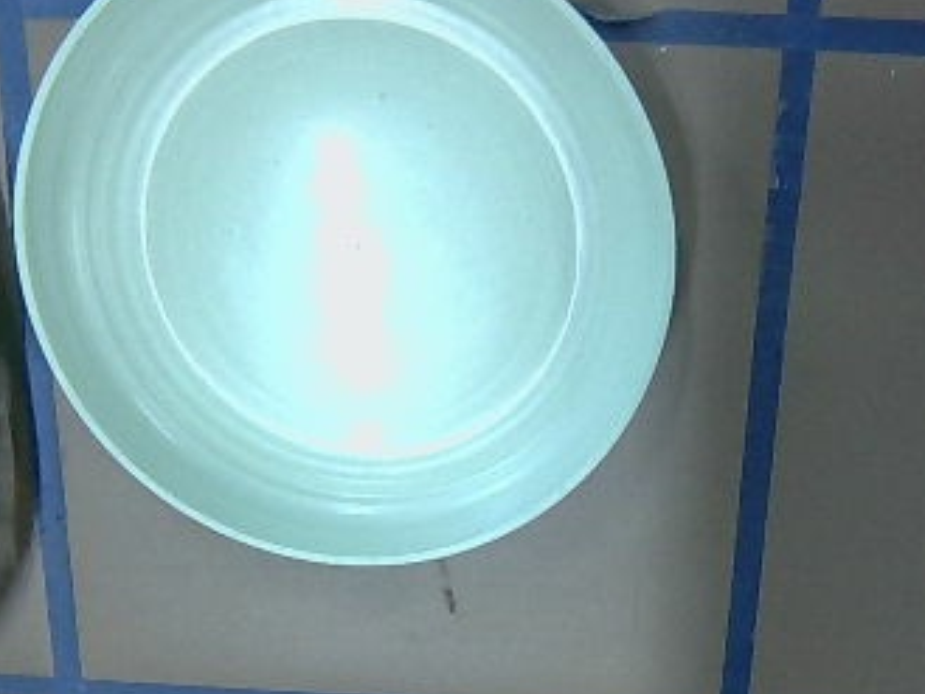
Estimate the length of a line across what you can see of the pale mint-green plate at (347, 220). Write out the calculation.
True size ≈ 19.5 cm
Opposite edges: (15, 233), (673, 233)
Apparent size = 673 - 15 = 658 px
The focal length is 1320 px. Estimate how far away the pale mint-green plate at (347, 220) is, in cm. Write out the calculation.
Distance = focal length · true size / apparent size = 1320 · 19.5 / 658 = 39.1 cm
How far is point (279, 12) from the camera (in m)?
0.38
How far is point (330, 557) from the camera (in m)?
0.42
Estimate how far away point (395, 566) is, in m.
0.45
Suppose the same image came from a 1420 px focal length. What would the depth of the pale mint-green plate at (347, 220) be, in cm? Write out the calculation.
Distance = focal length · true size / apparent size = 1420 · 19.5 / 658 = 42.1 cm
